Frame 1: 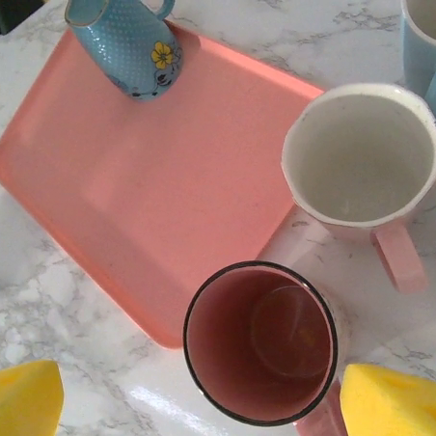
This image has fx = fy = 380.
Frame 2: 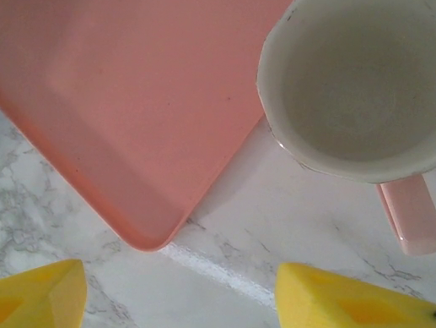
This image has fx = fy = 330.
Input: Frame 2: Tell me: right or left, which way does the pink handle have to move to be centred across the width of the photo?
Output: left
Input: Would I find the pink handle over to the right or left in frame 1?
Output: right
